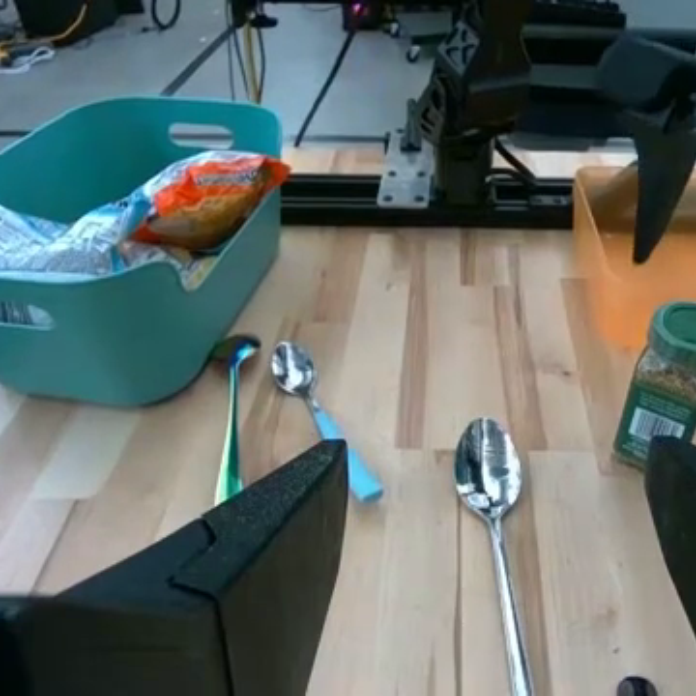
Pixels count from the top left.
Operator: With x increasing toward the image's left edge, which of the teal-handled spoon @ x=236, y=347 or the green lid @ x=693, y=329 has the larger x?
Robot: The teal-handled spoon.
Operator: Suppose the green lid @ x=693, y=329 and the teal-handled spoon @ x=236, y=347 swapped spots. In the image, which side of the teal-handled spoon @ x=236, y=347 would the green lid @ x=693, y=329 then be on: right or left?
Robot: Left.
Operator: Taking x to grow rightward, would the offset dx = x_object - x_centre for the teal bin @ x=116, y=354 be negative or positive?
Robot: Negative.
